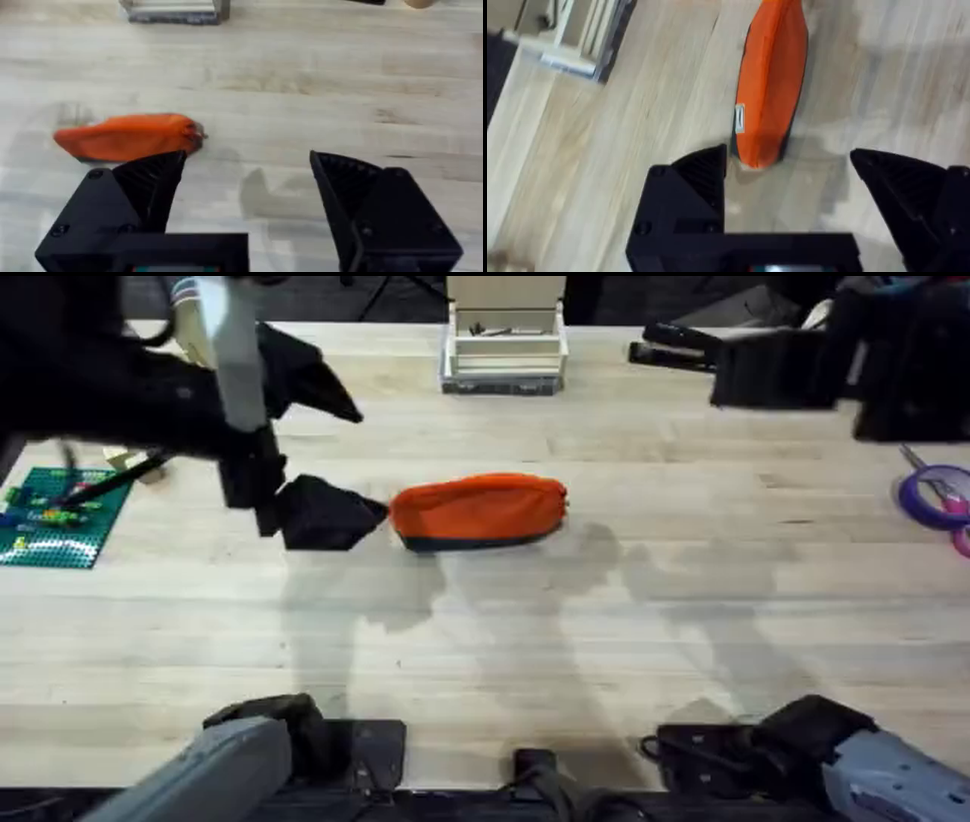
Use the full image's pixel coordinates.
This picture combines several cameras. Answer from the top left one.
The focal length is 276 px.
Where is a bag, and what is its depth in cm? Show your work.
Position in the image: (124, 136)
Opposite edges: (61, 147), (202, 127)
Size in pixels = √((202 - 61)² + (147 - 127)²) = 142 px
Physical size ≈ 24.0 cm
Depth = focal length · physical size / size in pixels = 276 · 24.0 / 142 = 46.6 cm
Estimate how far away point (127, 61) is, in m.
0.562
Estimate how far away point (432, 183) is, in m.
0.462
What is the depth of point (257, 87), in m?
0.524
